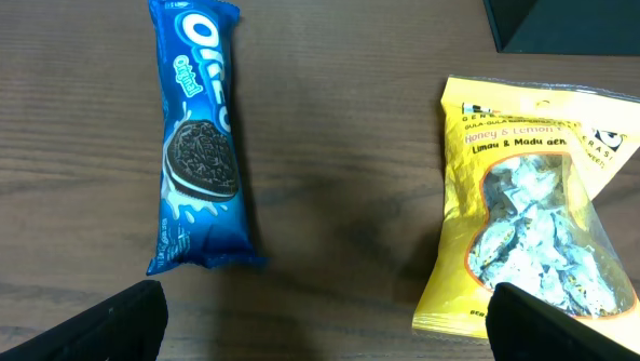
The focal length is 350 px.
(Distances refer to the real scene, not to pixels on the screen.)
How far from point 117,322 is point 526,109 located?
0.741 ft

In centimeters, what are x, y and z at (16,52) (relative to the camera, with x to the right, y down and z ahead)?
(-21.4, -9.0, 24.6)

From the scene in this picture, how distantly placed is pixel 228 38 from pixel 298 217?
0.131 m

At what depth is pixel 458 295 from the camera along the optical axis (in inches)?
6.52

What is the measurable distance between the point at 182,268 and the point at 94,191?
2.90 inches

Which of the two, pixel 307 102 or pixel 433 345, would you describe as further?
pixel 307 102

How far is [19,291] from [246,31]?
8.37 inches

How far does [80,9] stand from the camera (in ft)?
0.863

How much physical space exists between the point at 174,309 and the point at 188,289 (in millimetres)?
12

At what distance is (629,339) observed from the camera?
0.509ft

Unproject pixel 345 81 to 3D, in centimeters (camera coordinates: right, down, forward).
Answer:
(1.8, -7.0, 24.6)

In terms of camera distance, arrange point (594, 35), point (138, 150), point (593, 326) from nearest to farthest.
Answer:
point (593, 326)
point (138, 150)
point (594, 35)

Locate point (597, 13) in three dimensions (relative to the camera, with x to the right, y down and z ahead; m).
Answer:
(0.183, -0.110, 0.225)

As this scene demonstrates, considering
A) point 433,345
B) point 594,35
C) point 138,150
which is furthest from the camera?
point 594,35

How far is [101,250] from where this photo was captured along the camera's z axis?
19.7 cm

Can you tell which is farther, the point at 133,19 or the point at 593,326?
the point at 133,19

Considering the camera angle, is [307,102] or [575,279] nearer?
[575,279]

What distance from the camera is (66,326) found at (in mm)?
68

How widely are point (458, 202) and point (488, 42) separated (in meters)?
0.142

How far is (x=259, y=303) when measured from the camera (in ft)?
0.623

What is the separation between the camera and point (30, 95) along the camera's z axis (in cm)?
23.3

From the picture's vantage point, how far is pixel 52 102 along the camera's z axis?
0.232m

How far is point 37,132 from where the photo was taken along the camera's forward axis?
223 mm
